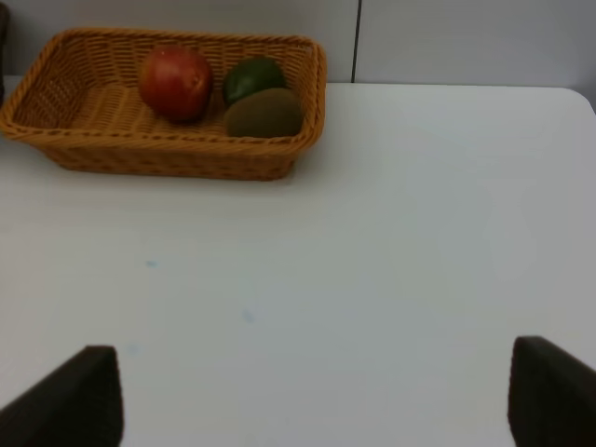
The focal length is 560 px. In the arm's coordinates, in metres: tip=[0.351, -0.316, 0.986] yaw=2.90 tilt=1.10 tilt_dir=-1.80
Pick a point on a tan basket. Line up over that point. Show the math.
Tan basket: at (168, 157)
Going straight down, the gripper lands: below the picture
Gap right in the picture: about -0.130 m
Gap up in the picture: about 0.345 m
Picture right, in the arm's axes = (cos(yaw), sin(yaw)) = (cos(2.90), sin(2.90)) = (-0.971, 0.239)
Picture up, in the arm's axes = (-sin(yaw), cos(yaw)) = (-0.239, -0.971)
Move = gap right * picture right + gap up * picture up = -0.130 * (-0.971, 0.239) + 0.345 * (-0.239, -0.971) = (0.044, -0.366) m
Goal = tip + move = (0.351, -0.316) + (0.044, -0.366) = (0.395, -0.682) m
Length of the move = sqrt(0.044^2 + (-0.366)^2) = 0.369 m
Lined up already (within 0.02 m)? 0.369 >= 0.02, so no
